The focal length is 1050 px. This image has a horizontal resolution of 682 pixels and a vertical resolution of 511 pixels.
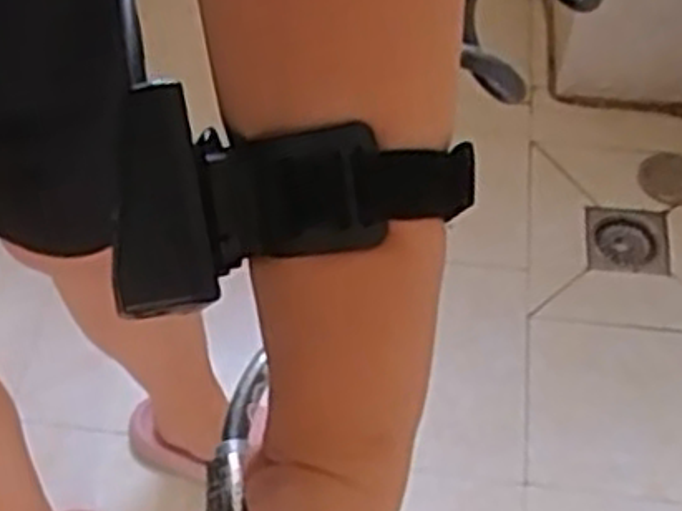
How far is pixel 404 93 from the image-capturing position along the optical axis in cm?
30.2

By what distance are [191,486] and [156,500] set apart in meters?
0.042

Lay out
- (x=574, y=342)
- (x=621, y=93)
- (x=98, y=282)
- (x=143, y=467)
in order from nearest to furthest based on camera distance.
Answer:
(x=98, y=282)
(x=143, y=467)
(x=574, y=342)
(x=621, y=93)

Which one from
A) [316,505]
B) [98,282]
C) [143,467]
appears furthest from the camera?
[143,467]

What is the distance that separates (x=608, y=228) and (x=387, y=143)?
1.165 meters

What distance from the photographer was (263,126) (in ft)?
1.016

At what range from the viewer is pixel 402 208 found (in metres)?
0.308

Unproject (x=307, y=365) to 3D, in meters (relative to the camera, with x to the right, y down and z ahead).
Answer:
(-0.010, 0.033, 0.313)

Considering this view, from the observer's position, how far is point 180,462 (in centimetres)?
114.3

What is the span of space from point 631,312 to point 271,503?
1086 millimetres

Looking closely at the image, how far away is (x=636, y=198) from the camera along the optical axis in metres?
1.458

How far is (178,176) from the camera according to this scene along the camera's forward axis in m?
0.321

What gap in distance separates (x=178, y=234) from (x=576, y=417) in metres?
0.996

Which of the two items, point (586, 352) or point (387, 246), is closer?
point (387, 246)

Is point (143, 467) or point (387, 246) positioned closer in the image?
point (387, 246)

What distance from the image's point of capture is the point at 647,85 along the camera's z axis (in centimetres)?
151.4

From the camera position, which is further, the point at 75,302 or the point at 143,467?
the point at 143,467

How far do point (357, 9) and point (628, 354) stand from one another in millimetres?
1063

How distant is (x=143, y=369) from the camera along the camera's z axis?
1.033 meters

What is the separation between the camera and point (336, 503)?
0.977ft

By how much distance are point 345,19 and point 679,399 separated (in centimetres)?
104.2

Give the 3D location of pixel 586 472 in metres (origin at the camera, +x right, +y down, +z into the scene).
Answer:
(0.275, 0.244, 1.189)

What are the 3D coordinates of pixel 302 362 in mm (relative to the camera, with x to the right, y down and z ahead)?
(-12, 32, 315)
